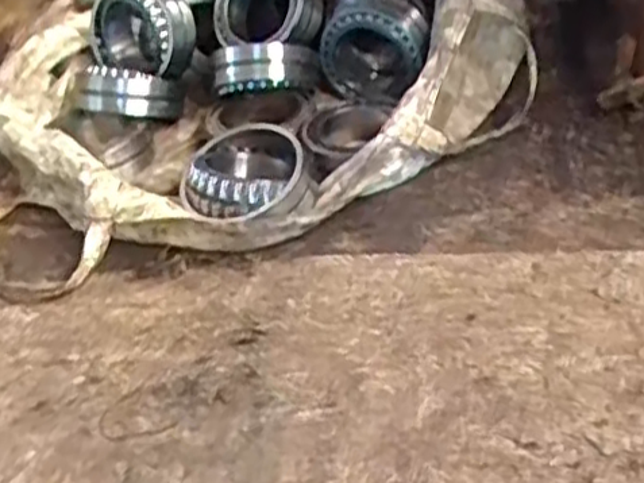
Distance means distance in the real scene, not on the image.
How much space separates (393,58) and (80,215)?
0.597 metres

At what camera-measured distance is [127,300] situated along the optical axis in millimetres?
1249

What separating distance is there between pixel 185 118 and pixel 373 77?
35.1 centimetres

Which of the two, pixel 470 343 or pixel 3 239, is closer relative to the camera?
pixel 470 343

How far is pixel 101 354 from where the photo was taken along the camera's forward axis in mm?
1173

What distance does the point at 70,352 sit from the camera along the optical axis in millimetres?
1183

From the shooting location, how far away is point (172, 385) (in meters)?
1.106

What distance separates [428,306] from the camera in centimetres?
110.9

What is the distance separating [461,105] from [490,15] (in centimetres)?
17.5

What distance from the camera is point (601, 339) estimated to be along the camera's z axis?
3.253 ft

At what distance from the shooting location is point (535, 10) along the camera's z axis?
64.39 inches

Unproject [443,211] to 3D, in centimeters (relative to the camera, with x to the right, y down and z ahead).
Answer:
(17.5, -4.4, 123.6)

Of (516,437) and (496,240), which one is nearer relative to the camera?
(516,437)

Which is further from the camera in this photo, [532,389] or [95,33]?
[95,33]

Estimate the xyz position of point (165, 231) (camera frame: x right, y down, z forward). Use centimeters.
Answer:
(-23.2, -1.5, 128.8)

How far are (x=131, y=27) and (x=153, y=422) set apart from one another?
0.871 metres

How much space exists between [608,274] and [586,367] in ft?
0.445

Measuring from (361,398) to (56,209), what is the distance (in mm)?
642

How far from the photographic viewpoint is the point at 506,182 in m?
1.228

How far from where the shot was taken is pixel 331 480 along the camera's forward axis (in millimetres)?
950

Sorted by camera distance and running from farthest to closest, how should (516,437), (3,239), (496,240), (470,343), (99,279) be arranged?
(3,239) > (99,279) > (496,240) > (470,343) > (516,437)

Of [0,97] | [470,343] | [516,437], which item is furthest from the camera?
[0,97]

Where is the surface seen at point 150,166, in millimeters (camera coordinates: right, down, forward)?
(-292, -128, 1479)
